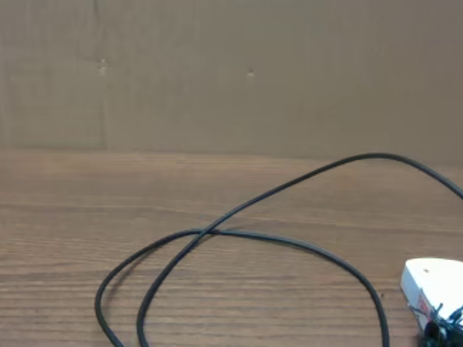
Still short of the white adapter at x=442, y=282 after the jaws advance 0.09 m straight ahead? yep
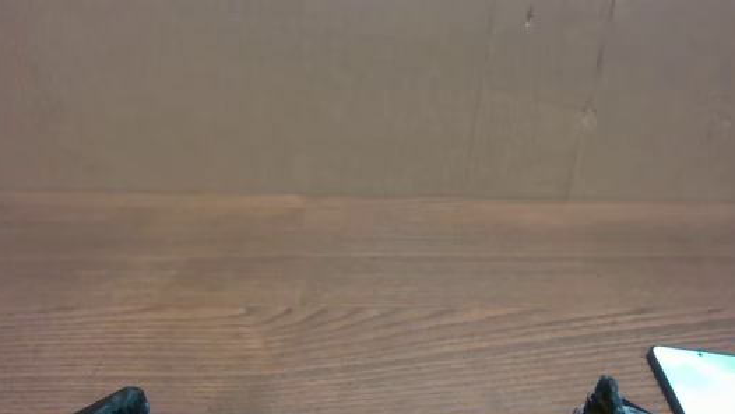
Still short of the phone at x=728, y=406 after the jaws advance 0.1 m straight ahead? yep
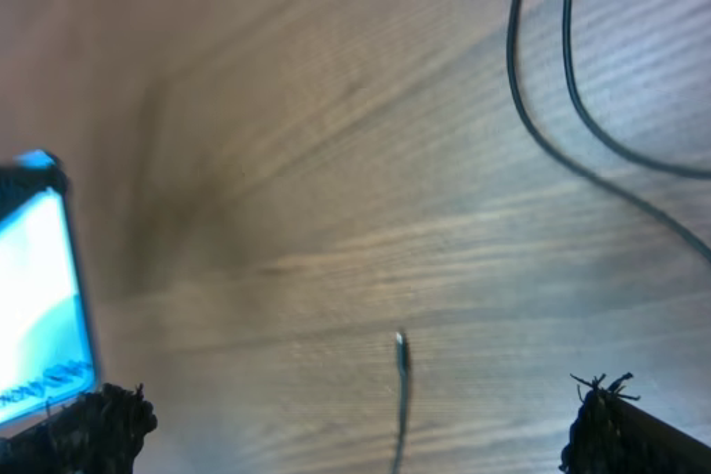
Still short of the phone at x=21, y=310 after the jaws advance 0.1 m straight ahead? yep
